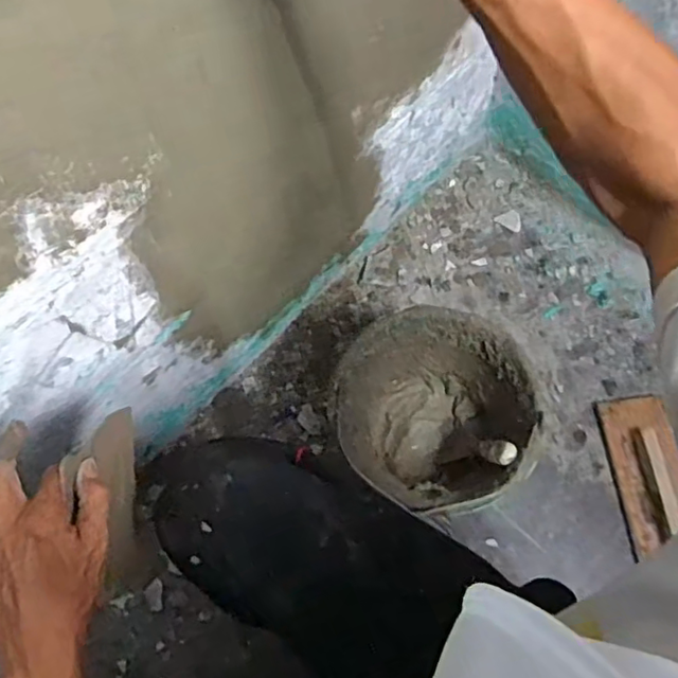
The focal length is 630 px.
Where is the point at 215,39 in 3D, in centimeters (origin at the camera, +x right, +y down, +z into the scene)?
(-10.6, -25.7, 54.2)

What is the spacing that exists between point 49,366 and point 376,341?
41.8 centimetres

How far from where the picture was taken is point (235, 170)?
0.676m

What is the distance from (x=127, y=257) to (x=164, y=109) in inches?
6.16

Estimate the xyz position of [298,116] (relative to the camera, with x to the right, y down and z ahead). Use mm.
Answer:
(-45, -245, 693)

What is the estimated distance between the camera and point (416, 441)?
97.2 centimetres

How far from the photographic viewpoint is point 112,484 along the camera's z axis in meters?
0.578

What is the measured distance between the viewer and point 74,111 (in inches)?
19.02

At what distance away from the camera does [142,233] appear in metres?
0.625

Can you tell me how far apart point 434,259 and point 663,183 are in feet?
2.425

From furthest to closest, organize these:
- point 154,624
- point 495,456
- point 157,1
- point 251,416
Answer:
1. point 251,416
2. point 154,624
3. point 495,456
4. point 157,1

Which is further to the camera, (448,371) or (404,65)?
(448,371)

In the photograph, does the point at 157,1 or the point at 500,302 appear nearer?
the point at 157,1

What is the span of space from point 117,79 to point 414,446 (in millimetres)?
665

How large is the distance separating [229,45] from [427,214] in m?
0.628

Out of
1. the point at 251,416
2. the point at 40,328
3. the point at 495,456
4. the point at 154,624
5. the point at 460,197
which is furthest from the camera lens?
the point at 460,197

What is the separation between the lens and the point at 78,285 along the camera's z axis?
1.975ft

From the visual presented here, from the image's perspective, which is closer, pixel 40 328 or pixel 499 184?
pixel 40 328

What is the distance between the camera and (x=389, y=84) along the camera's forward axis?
80.4cm

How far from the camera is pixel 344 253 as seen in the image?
1.056 metres

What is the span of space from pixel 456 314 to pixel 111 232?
46.3 centimetres

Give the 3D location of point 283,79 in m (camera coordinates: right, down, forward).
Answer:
(-0.056, -0.261, 0.637)

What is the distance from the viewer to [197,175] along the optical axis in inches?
25.10
